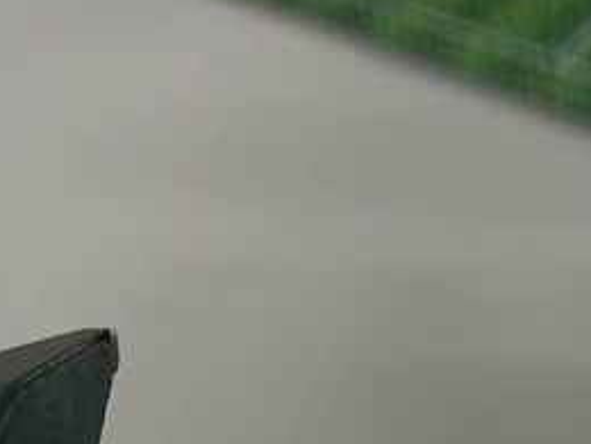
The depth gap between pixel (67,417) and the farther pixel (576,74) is 13.6 centimeters.
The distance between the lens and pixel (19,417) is 7.4 centimeters.
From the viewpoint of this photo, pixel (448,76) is 23.2 centimeters away.
